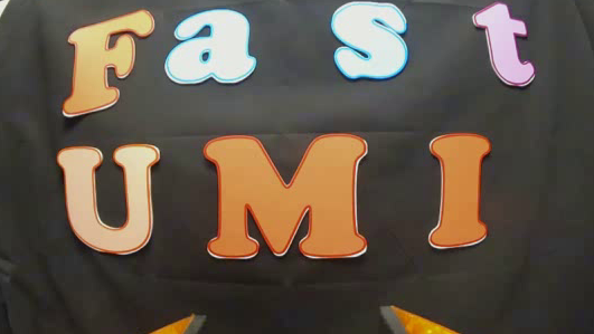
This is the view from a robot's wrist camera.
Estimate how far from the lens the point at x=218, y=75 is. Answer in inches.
35.6in.

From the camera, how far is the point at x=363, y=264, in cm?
84.0cm.

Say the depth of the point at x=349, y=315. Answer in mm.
830mm.

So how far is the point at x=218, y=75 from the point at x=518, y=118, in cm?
81.7cm.

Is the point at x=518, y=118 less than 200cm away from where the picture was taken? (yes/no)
Yes.

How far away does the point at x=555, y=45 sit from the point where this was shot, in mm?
900mm.

